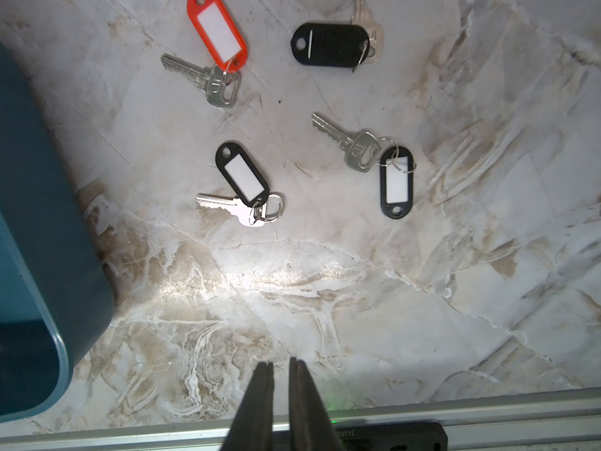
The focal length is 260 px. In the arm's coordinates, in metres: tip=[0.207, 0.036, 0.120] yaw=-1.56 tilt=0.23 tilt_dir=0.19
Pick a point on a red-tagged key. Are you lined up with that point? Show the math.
Red-tagged key: pixel (209, 16)
Going straight down, the gripper lands at: (289, 261)
Gap right in the picture ≈ -0.052 m
Gap up in the picture ≈ 0.153 m
Picture right, in the arm's axes = (cos(yaw), sin(yaw)) = (cos(-1.56), sin(-1.56)) = (0.011, -1.000)
Picture up, in the arm's axes = (-sin(yaw), cos(yaw)) = (1.000, 0.011)
Move = gap right × picture right + gap up × picture up = -0.052 × (0.011, -1.000) + 0.153 × (1.000, 0.011) = (0.152, 0.054) m
Target = tip + move = (0.207, 0.036) + (0.152, 0.054) = (0.359, 0.090) m
Length of the move = √(0.152² + 0.054²) = 0.161 m
Lined up (within 0.02 m)? 0.161 ≥ 0.02, so no
